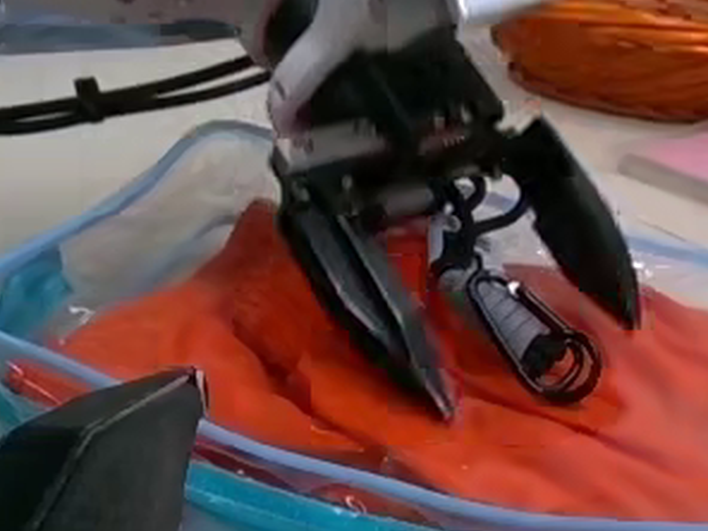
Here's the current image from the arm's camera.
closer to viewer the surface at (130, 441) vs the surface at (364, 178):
the surface at (130, 441)
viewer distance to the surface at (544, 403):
0.268 m
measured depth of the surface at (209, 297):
0.290 m
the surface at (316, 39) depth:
0.267 m
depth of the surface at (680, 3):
0.810 m
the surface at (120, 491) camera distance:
0.080 m
